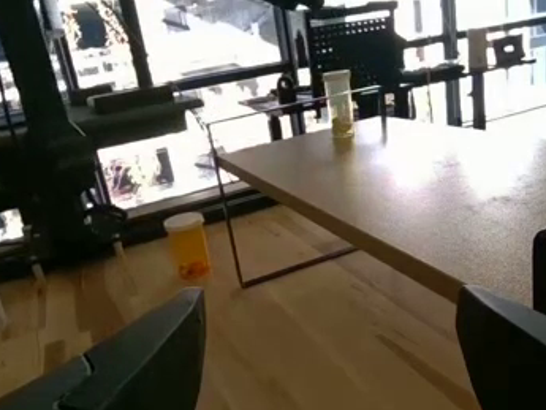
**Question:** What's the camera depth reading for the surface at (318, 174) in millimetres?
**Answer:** 388

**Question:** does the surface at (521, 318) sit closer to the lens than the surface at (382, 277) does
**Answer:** yes

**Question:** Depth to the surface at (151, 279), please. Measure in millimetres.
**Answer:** 619

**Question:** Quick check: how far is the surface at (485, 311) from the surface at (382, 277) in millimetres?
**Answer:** 444

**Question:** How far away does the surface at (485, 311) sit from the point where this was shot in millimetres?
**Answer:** 92

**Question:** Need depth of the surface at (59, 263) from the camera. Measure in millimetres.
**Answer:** 713

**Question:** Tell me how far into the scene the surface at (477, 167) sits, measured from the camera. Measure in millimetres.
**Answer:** 344

